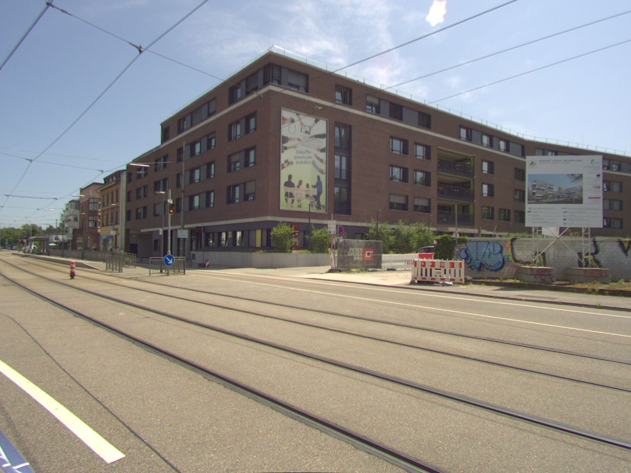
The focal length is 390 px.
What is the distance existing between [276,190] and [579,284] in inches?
873

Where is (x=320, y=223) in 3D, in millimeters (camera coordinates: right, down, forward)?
(392, -1093, 34851)

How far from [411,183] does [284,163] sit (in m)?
16.1

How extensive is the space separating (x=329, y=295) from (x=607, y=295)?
383 inches

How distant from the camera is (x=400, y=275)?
2282 cm

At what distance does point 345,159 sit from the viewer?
38.2m

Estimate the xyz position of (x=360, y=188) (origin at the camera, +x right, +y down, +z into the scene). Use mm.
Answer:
(4281, -4498, 37926)

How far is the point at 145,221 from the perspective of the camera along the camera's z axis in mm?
53853

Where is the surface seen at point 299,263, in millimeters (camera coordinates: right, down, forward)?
(-1278, 2036, 31047)

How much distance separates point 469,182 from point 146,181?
142 ft

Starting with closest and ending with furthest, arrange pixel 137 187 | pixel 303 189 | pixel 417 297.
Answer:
1. pixel 417 297
2. pixel 303 189
3. pixel 137 187

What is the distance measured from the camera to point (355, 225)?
3739cm

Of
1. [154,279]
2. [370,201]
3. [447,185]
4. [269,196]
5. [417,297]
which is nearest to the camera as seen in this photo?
[417,297]

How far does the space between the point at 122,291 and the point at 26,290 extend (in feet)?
10.9

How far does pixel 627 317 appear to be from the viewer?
9927mm

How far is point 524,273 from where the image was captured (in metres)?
17.6

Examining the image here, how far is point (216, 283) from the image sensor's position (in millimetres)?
16780

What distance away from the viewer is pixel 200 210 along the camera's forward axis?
135 feet

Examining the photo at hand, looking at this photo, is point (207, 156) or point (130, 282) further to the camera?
point (207, 156)

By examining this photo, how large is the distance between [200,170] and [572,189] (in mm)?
34059

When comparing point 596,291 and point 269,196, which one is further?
point 269,196

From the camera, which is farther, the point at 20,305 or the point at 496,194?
the point at 496,194

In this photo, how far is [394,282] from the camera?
739 inches
